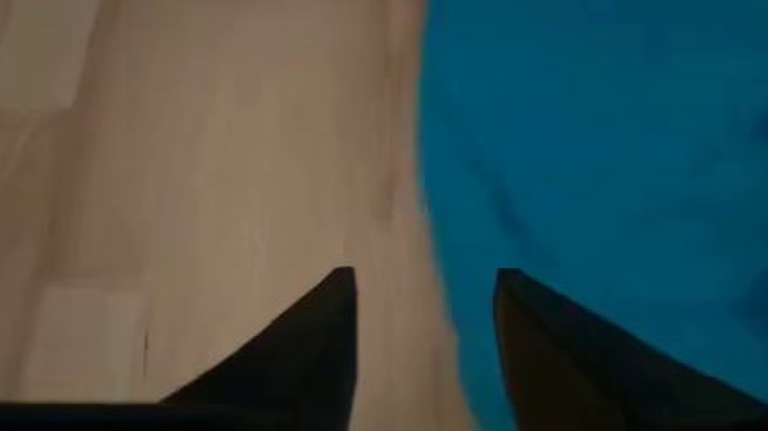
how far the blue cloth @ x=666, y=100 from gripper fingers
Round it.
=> Approx. 14 cm.
